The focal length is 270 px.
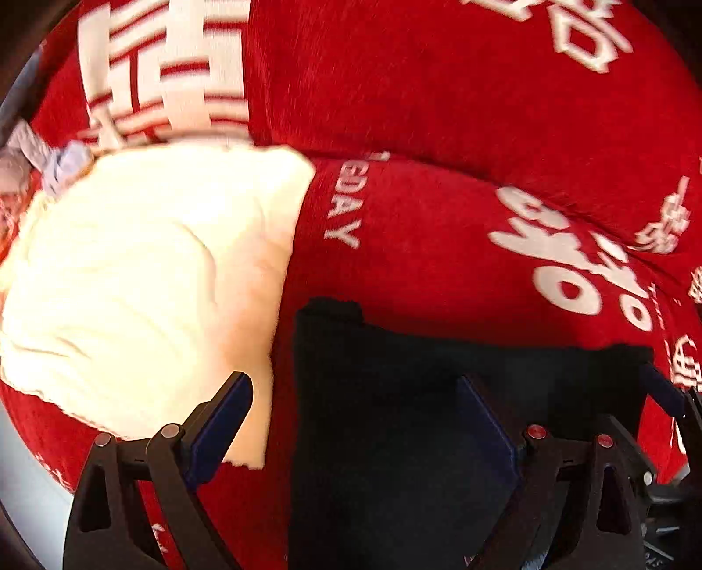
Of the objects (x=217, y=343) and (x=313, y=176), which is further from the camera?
(x=313, y=176)

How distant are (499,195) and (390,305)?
0.229 meters

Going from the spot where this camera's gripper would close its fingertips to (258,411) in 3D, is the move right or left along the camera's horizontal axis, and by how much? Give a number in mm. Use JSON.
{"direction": "left", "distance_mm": 66}

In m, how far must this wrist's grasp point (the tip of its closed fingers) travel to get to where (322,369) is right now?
0.015

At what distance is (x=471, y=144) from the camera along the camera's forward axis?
25.4cm

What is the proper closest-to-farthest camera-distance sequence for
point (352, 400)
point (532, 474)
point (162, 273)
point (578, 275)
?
point (532, 474) → point (352, 400) → point (162, 273) → point (578, 275)

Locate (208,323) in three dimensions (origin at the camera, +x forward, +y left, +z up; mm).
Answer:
(199, 118, -21)

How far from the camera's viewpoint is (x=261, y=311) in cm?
20.5

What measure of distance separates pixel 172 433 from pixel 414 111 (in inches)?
12.65

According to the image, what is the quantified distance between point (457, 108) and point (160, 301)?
0.346 meters

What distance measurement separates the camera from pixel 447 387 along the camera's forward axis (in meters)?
0.127

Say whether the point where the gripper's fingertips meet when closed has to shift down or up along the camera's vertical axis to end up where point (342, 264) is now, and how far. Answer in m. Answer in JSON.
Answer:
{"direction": "up", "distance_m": 0.064}

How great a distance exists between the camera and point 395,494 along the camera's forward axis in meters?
0.105

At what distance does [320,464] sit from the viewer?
4.50 inches

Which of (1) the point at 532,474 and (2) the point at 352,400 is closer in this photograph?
(1) the point at 532,474

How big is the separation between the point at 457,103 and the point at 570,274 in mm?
234

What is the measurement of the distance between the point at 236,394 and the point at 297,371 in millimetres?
41

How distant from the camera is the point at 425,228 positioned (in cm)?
25.5

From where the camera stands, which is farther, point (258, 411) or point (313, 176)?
point (313, 176)

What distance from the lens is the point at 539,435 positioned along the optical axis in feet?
0.205

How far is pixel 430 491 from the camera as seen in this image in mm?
106

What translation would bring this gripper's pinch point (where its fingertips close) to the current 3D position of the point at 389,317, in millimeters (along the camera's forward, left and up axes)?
(79, -29, 20)

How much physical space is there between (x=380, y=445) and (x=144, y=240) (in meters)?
0.282

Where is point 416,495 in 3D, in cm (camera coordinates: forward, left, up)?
(10.5, -3.1, -9.7)

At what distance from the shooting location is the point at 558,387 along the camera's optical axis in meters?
0.122

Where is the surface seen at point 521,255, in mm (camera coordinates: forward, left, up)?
(252, -184, 47)

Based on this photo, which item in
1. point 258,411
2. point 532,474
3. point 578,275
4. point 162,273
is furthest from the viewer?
point 578,275
